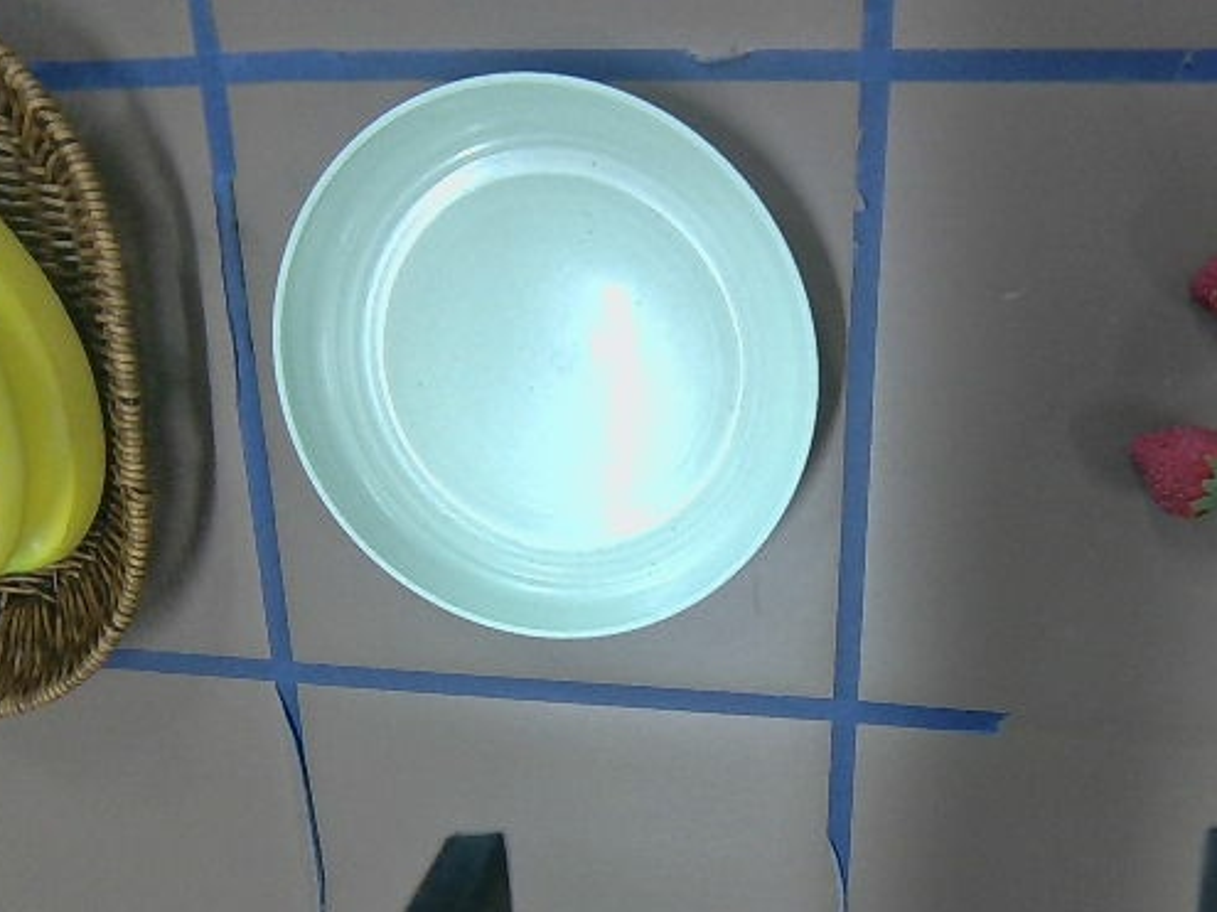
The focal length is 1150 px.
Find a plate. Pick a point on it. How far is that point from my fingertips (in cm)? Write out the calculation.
Where the fingertips would meet: pixel (851, 857), depth ≈ 15.9 cm
Plate: pixel (544, 335), depth ≈ 41.5 cm
Ahead = object depth - fingertip depth = 41.5 - 15.9 = 25.6 cm
Right of the fingertips ≈ -9.2 cm
Down from the fingertips ≈ -12.6 cm
Total distance = √(ahead² + right² + down²) = √(25.6² + (-9.2)² + (-12.6)²) = 30.0 cm
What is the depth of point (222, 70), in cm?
40.8
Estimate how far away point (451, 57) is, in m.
0.40
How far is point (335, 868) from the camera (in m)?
0.51
